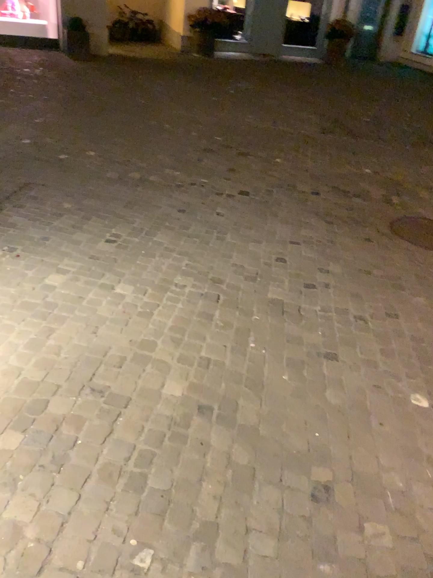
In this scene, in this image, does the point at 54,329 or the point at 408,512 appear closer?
the point at 408,512

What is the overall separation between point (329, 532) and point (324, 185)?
3.82m

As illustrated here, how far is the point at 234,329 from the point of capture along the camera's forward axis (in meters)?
2.62

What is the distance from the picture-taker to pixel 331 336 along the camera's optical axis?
2.67 meters

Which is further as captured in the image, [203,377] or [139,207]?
[139,207]

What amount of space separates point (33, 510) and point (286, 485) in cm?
89

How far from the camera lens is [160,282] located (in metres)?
2.97

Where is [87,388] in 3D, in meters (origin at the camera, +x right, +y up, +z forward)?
(-0.56, -0.46, 2.09)

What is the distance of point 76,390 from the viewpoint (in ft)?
6.81

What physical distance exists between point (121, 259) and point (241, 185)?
1854 millimetres

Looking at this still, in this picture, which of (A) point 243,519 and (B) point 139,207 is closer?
(A) point 243,519

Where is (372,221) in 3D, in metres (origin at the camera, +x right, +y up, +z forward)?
(1.42, 0.56, 4.34)

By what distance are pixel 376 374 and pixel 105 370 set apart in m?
1.34

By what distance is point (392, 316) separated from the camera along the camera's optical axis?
9.67 feet

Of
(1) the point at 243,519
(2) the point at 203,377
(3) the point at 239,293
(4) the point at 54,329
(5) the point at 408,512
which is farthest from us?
(3) the point at 239,293

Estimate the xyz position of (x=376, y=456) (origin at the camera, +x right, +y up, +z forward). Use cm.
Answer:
(66, -71, 196)

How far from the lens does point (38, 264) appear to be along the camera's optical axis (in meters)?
3.03

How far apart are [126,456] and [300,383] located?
0.91m

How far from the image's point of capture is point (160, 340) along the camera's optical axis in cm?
245

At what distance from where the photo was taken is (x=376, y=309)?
2.98 metres

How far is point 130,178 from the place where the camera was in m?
4.50

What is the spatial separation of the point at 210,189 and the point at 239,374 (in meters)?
2.53

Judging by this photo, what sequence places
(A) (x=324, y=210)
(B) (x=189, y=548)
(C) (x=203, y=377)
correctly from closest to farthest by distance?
(B) (x=189, y=548) → (C) (x=203, y=377) → (A) (x=324, y=210)
